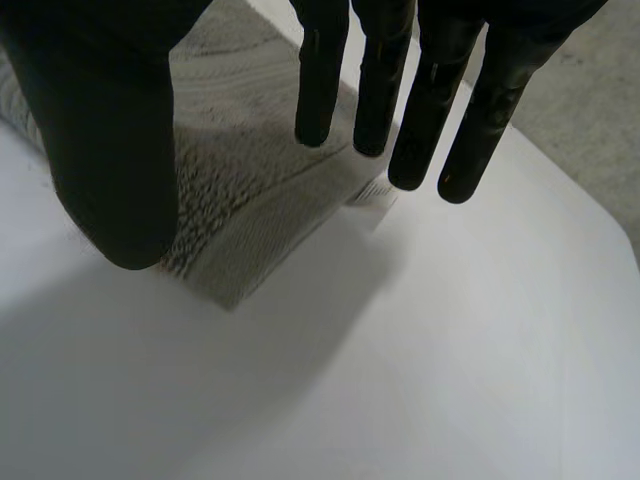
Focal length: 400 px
In this picture, how far from the camera is the surface at (x=615, y=39)? Measure in m. No need to be exact.
0.49 meters
Tell me the distance from the viewpoint to the surface at (x=594, y=148). Measure in m. No need to be exact.
0.55 meters
What distance separates the surface at (x=529, y=105) from the surface at (x=594, y=148)? Measure in m. No need to be exact.
0.11 meters
What's the distance between the surface at (x=534, y=155) and the surface at (x=550, y=171)? Measure in m. No need to be exact.
0.03 meters
Tell me if the surface at (x=620, y=139) is nearer to the camera than 1 meter. (yes/no)
yes
